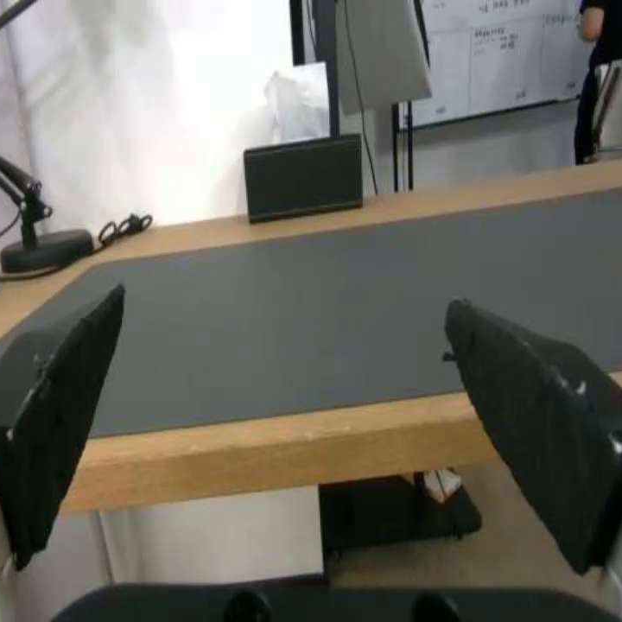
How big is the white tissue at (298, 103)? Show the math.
Actual size ~ 10.4 cm
Edge pixels: (270, 107), (328, 99)
Size in the image = sqrt((328 - 270)**2 + (107 - 99)**2) = 59 px
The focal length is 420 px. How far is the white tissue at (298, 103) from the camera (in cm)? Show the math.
Depth = focal length * actual size / size in the image = 420 * 10.4 / 59 = 74.0 cm
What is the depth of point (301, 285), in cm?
42.7
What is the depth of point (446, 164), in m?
2.989
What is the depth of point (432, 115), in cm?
278.8
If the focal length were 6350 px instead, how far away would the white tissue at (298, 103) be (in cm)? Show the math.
Depth = focal length * actual size / size in the image = 6350 * 10.4 / 59 = 1119.3 cm
